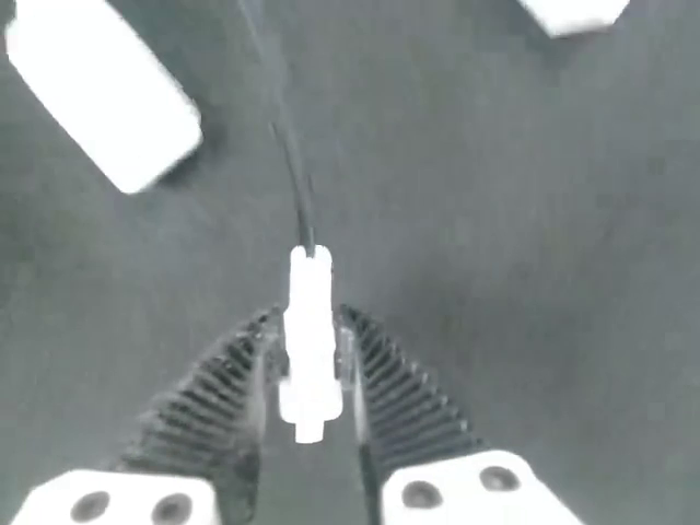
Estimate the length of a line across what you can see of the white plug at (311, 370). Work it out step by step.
Real size ~ 4.7 cm
Endpoints: (311, 257), (311, 442)
Size in the image = 442 - 257 = 185 px
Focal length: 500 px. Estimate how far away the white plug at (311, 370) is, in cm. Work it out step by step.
Distance = focal length * real size / size in the image = 500 * 4.7 / 185 = 12.7 cm
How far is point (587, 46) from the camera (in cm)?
16.2
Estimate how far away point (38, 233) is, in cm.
17.0
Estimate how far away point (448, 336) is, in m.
0.195
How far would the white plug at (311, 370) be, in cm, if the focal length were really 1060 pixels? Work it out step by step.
Distance = focal length * real size / size in the image = 1060 * 4.7 / 185 = 26.9 cm
